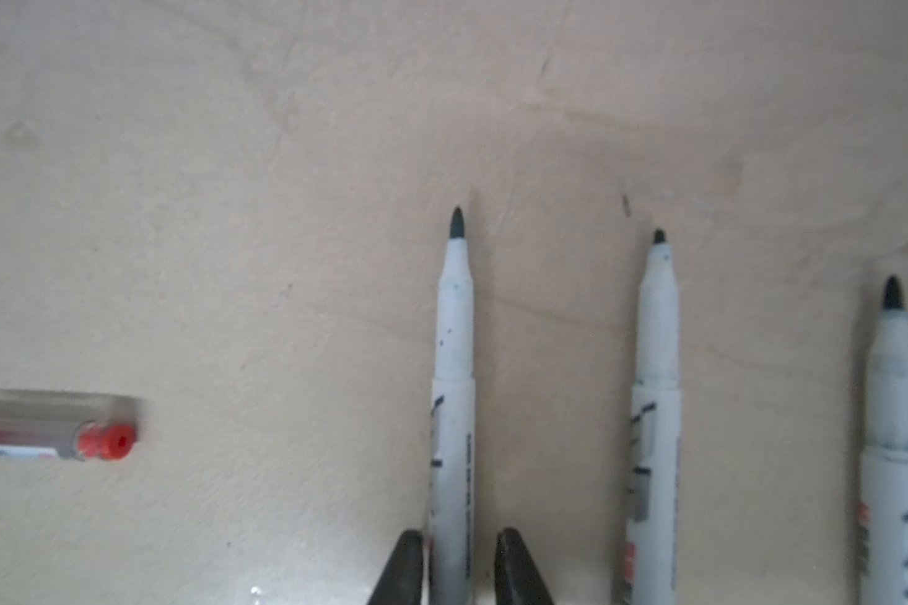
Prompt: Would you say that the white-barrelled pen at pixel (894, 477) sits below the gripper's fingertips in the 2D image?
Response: no

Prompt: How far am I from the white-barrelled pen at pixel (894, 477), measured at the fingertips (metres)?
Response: 0.094 metres

